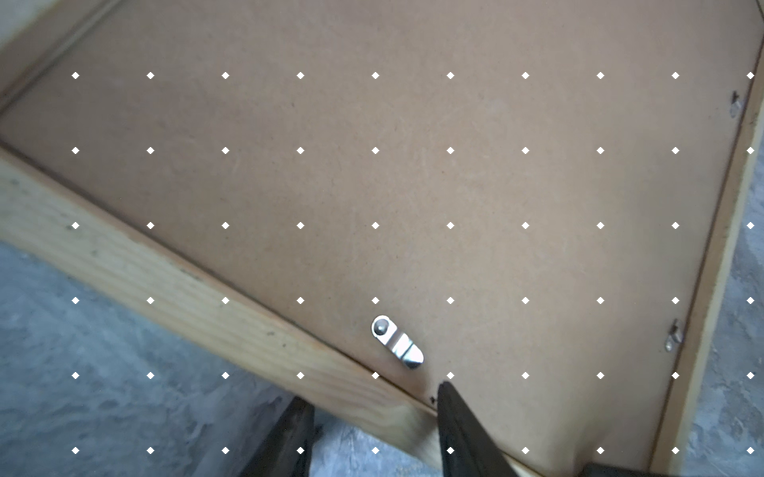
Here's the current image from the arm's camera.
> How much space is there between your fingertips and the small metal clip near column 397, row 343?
Approximately 2.0 centimetres.
